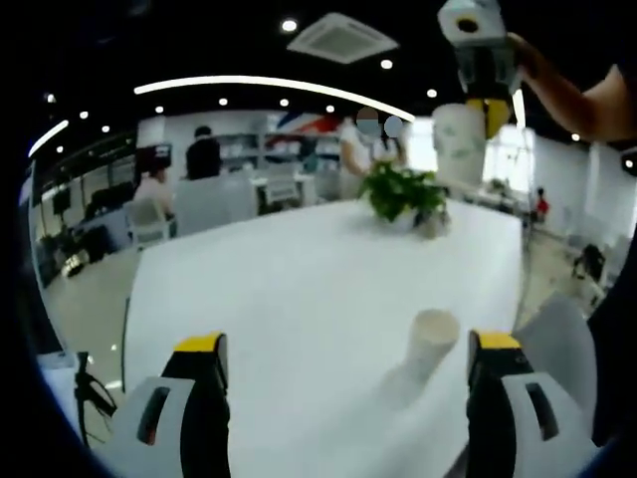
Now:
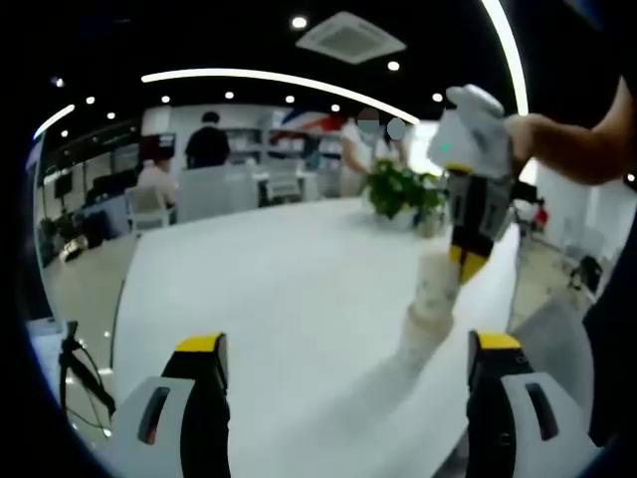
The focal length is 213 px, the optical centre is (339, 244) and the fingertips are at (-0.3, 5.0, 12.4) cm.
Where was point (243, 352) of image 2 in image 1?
[246, 360]
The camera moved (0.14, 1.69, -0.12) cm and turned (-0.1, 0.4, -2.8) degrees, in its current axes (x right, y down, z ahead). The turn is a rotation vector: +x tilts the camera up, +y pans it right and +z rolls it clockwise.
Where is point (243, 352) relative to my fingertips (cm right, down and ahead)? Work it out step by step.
In image 1: (246, 360)
Lens distortion: too large to triangulate
Depth ≈ 29.3 cm
Right of the camera ≈ -16.0 cm
Down from the camera ≈ 17.7 cm
From the fingertips = (right, down, depth) - fingertips = (-16.0, 17.7, 29.3) - (-0.3, 5.0, 12.4) = (-15.7, 12.7, 16.9) cm
Between the fingers? no
